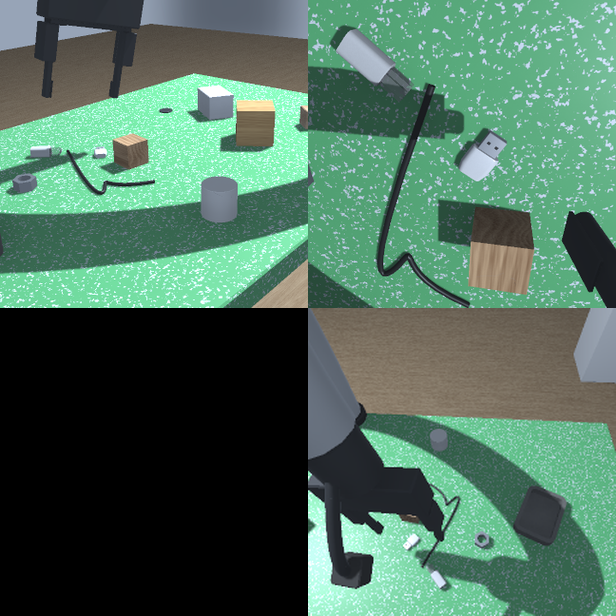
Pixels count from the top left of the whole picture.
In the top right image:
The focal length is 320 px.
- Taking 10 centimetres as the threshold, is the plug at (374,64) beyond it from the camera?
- yes
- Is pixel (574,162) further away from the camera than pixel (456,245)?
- no
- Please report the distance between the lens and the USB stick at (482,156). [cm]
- About 19.1 centimetres.
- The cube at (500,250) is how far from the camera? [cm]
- 18.5 centimetres.
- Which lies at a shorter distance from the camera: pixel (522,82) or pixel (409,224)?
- Pixel (522,82) is closest.
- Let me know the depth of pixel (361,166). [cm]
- That's 21.2 centimetres.
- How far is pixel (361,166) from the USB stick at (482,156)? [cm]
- It's about 8.2 centimetres.
